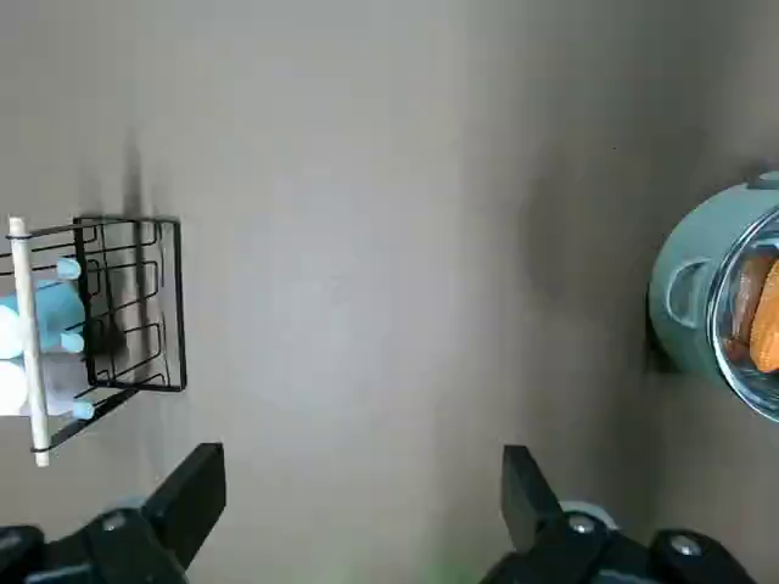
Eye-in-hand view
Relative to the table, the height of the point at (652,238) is 0 inches.
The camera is 23 inches above the table.
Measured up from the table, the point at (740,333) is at 2 inches.
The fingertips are 18 inches off the table.
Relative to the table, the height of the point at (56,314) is 5 inches.
